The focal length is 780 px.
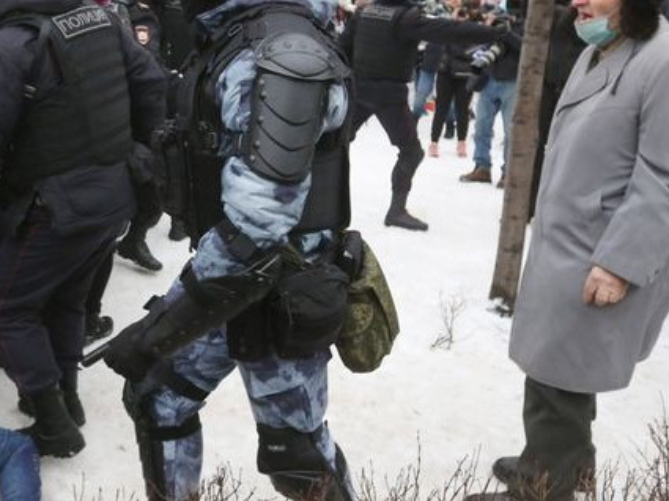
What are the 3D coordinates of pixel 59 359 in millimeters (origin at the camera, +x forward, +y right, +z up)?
(3492, -1252, -501)

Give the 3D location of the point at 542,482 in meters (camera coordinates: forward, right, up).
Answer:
(2.26, 0.52, -0.59)

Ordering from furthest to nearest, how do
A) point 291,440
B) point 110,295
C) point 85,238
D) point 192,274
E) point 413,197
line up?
1. point 413,197
2. point 110,295
3. point 85,238
4. point 291,440
5. point 192,274

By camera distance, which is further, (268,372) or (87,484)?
(87,484)

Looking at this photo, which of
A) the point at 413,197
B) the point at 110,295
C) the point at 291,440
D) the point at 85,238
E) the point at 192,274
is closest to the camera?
the point at 192,274

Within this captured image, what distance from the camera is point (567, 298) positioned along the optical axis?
9.68 ft

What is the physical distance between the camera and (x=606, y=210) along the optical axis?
9.36ft

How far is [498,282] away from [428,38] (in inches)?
92.8

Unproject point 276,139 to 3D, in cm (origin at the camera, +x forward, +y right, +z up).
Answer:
(194, -15, 28)

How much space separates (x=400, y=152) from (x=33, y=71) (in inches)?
169

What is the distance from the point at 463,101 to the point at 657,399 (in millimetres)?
6439

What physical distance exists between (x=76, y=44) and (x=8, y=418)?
1799 mm

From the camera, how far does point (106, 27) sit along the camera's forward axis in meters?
3.03

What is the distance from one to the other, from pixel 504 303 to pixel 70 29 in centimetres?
329

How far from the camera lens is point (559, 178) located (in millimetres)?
2981

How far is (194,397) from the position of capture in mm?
2504

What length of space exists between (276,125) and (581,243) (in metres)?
1.42

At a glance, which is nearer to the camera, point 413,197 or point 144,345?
point 144,345

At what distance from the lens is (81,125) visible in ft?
9.75

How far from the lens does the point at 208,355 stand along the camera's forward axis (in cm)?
242

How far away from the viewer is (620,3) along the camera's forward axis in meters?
2.76

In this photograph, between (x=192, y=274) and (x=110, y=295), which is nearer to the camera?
(x=192, y=274)

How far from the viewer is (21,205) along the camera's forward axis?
300cm
